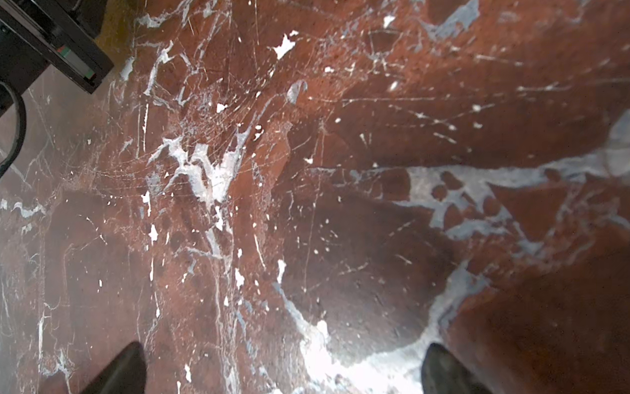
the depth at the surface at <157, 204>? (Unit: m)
0.215 m
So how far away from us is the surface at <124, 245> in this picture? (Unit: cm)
23.7 cm
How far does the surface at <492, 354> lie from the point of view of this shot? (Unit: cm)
11.5 cm
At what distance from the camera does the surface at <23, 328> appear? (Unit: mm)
354 mm
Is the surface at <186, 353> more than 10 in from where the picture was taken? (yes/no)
no
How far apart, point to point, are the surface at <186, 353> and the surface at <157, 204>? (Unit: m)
0.087 m
